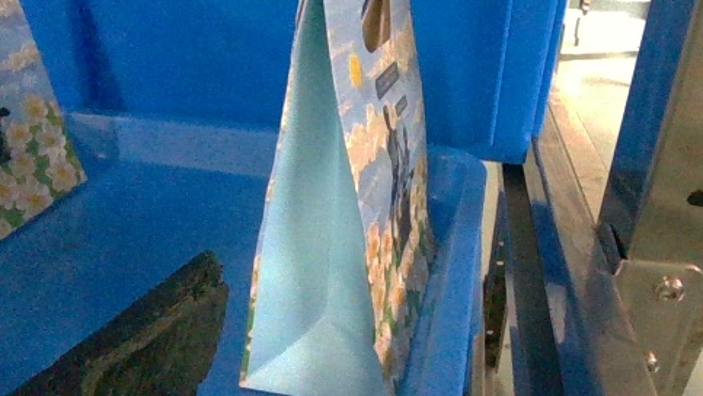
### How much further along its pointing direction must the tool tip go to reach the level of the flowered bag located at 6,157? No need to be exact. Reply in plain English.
Depth-wise, along the approach, the flowered bag located at 6,157 lies in front of the fingers by 0.19 meters.

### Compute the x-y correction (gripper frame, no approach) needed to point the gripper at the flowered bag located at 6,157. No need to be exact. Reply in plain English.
The sideways and vertical offset from the gripper's axis to the flowered bag located at 6,157 is 0.23 meters left and 0.10 meters down.

